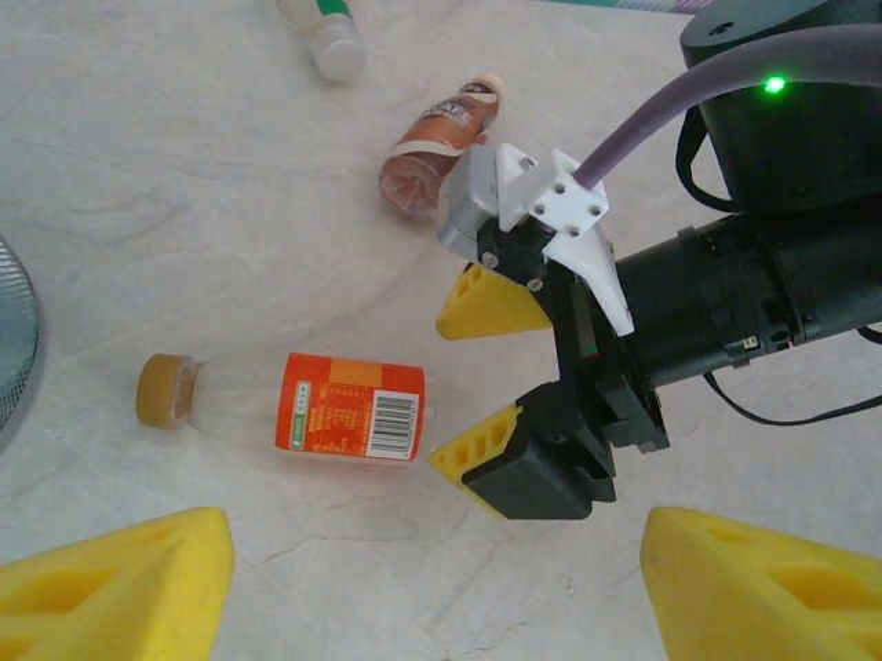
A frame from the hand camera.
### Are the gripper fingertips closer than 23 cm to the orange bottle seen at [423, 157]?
nope

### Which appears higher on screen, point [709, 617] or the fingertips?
the fingertips

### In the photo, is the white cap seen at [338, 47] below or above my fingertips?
above

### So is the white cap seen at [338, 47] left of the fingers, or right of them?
left

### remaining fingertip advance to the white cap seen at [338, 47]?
about 397 mm

